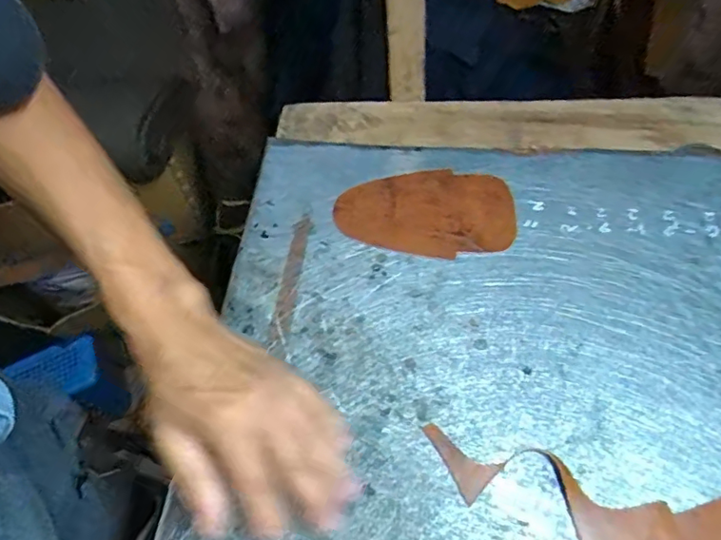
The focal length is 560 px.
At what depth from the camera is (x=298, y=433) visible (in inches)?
13.40

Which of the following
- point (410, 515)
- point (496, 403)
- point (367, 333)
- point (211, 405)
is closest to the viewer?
point (211, 405)

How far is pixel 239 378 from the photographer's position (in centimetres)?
33.4

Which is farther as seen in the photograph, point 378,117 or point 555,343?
point 378,117

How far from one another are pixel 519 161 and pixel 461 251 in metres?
0.13

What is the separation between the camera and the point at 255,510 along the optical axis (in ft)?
1.05

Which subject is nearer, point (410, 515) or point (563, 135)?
point (410, 515)

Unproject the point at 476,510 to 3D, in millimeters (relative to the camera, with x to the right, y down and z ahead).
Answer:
(76, 157, 364)

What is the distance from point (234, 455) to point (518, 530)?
187 mm

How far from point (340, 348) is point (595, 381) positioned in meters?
0.20

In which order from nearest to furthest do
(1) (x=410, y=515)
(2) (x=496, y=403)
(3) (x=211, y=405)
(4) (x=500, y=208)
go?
(3) (x=211, y=405) → (1) (x=410, y=515) → (2) (x=496, y=403) → (4) (x=500, y=208)

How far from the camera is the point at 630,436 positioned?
1.270 ft

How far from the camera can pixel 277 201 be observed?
544 millimetres

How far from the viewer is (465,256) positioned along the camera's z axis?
1.614 ft

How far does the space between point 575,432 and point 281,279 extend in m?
0.27

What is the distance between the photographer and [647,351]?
1.393 ft

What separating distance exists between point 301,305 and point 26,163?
0.731 ft

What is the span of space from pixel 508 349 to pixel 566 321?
5.5 cm

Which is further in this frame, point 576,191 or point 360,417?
point 576,191

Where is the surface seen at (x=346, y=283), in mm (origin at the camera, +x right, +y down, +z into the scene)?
(-12, 12, 481)

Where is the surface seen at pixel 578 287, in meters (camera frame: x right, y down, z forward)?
(0.182, 0.015, 0.464)

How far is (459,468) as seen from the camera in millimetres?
380

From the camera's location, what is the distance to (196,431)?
320mm
